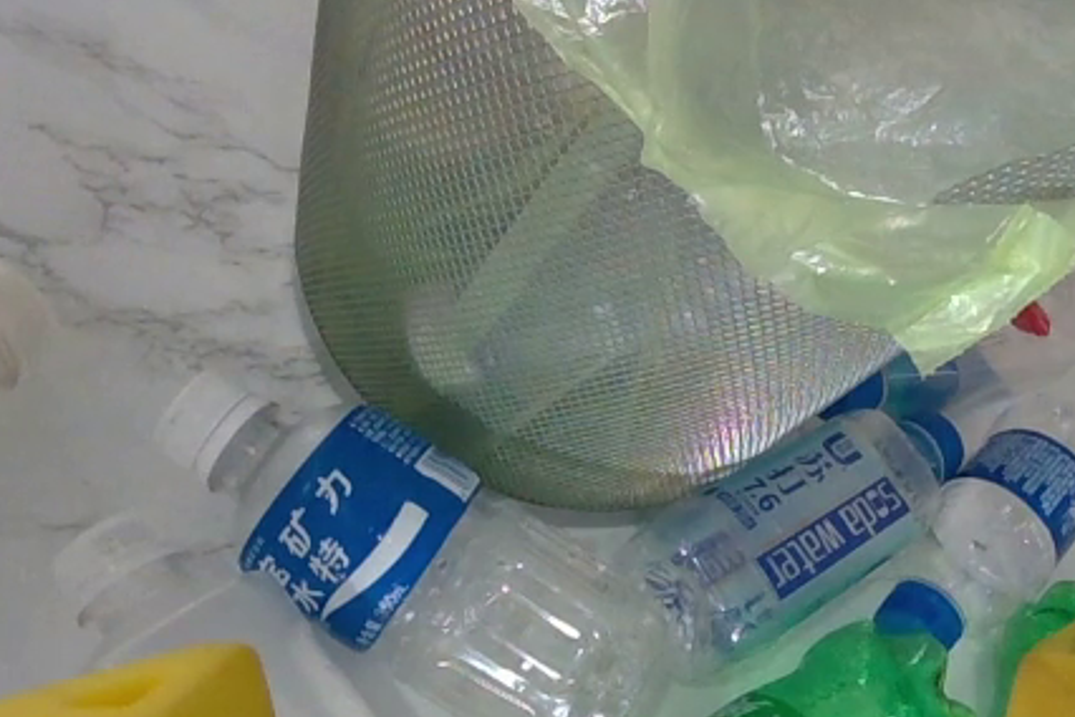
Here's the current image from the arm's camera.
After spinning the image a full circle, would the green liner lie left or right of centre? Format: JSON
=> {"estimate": "right"}
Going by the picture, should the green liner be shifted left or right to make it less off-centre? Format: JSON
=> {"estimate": "left"}
